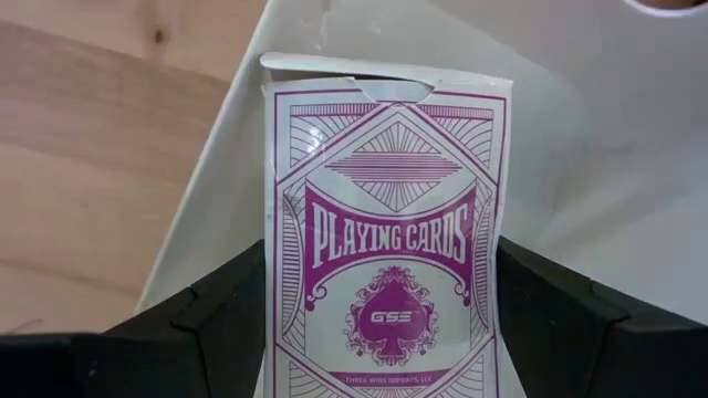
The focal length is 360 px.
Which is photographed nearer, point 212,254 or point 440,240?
point 440,240

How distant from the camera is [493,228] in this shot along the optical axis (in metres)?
0.090

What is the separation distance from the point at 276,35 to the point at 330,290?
0.330 feet

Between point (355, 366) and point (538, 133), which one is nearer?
point (355, 366)

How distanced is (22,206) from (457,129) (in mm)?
162

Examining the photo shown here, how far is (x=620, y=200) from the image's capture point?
15.9cm

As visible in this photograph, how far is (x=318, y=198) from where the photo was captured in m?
0.084

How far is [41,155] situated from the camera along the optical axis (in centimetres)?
13.6

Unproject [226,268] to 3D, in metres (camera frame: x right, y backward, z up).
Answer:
(-0.029, -0.084, -0.017)

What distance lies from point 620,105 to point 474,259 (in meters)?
0.118

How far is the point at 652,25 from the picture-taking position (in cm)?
14.6

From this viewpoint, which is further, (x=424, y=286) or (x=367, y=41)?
(x=367, y=41)

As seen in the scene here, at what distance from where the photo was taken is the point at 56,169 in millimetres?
137

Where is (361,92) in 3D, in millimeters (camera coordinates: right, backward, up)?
(2, -82, 24)

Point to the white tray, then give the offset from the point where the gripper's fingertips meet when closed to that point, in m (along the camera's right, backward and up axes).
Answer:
(620, 166), offset (0.107, -0.048, 0.032)

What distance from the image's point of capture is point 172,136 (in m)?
0.139

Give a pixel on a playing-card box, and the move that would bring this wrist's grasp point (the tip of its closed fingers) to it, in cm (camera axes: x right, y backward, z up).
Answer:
[385, 231], offset (-0.3, 2.4, 1.0)

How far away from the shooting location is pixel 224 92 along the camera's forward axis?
0.139 meters

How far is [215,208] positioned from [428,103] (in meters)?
0.098
